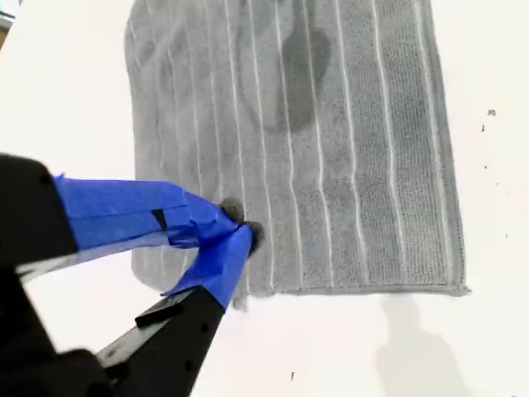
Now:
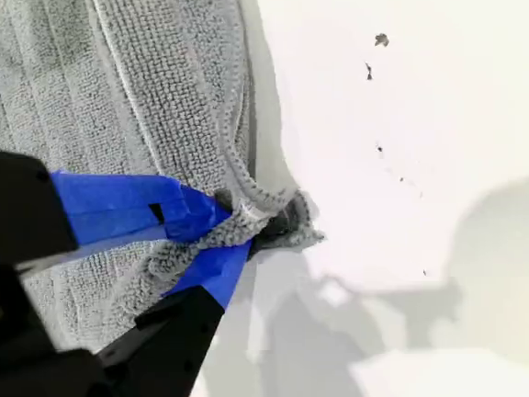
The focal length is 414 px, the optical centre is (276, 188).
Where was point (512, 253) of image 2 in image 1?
out of view
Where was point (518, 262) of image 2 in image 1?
out of view
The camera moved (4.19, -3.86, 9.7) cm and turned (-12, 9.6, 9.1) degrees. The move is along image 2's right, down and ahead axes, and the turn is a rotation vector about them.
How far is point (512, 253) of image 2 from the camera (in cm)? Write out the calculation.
Match in image 1: out of view, so can't triangulate
Depth ≈ 11.4 cm
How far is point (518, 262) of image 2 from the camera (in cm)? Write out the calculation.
Match in image 1: out of view, so can't triangulate
Depth ≈ 11.3 cm
